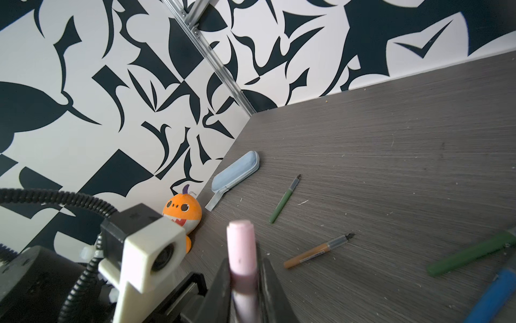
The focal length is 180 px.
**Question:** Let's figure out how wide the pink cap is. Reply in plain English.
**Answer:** The width of the pink cap is 0.5 inches.

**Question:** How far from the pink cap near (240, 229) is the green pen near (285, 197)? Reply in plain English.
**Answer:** The green pen near (285, 197) and the pink cap near (240, 229) are 12.8 inches apart.

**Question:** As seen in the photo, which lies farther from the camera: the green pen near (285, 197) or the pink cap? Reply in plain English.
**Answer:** Of the green pen near (285, 197) and the pink cap, the one farther from the camera is the green pen.

